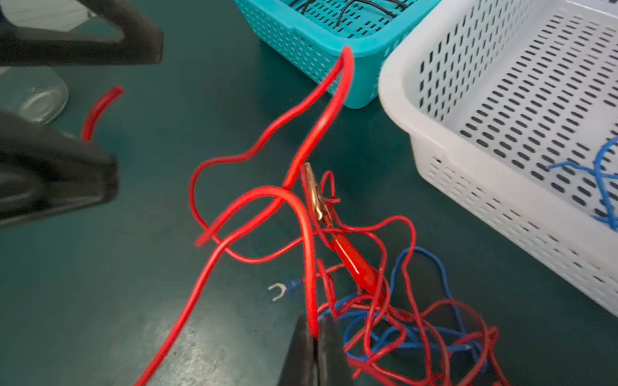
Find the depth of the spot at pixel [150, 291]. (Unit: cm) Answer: The spot at pixel [150, 291] sits about 23.7 cm away.
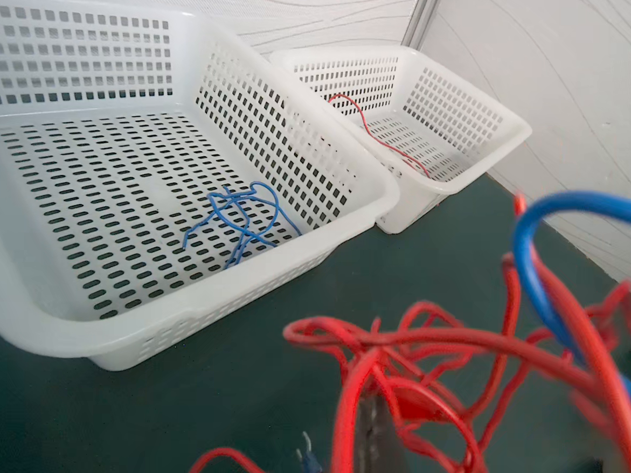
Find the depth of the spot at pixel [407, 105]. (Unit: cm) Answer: The spot at pixel [407, 105] sits about 64.1 cm away.
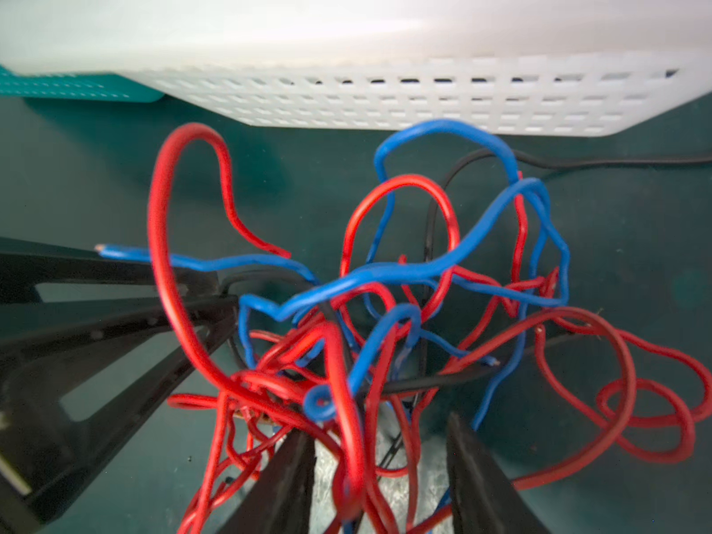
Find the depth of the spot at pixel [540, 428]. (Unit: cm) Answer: The spot at pixel [540, 428] sits about 11.6 cm away.
